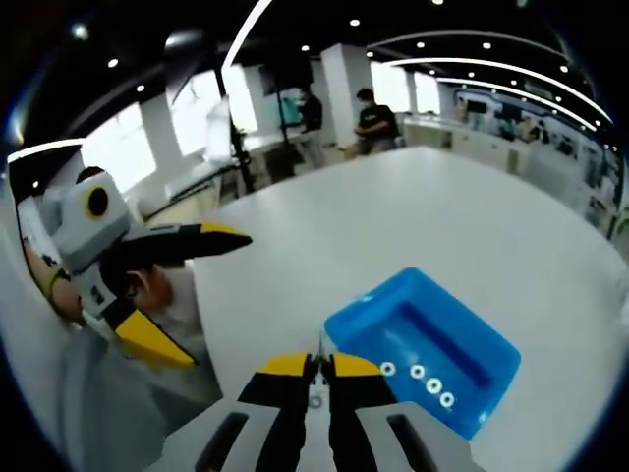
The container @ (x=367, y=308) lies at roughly 0.203m from the camera.
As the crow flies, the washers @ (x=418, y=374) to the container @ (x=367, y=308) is 0.092m.
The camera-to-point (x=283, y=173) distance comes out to 2.432m.
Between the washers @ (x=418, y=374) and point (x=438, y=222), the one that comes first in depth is the washers @ (x=418, y=374).
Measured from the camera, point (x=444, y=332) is 0.189m away.
